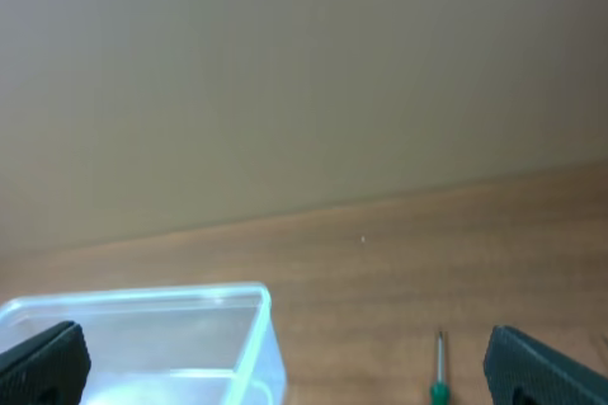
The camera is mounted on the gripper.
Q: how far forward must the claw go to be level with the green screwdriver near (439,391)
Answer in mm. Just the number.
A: 153
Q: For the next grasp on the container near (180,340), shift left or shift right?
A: left
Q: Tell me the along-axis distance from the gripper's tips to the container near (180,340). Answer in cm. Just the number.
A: 22.8
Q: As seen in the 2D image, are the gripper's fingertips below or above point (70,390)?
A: above
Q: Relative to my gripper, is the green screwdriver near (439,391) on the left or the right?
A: right
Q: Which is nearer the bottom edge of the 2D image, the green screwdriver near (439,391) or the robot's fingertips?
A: the green screwdriver near (439,391)
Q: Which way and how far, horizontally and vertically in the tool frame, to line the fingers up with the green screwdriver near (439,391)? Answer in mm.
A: right: 116, down: 200
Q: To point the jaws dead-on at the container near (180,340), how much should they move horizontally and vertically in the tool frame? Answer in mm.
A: left: 105, down: 222
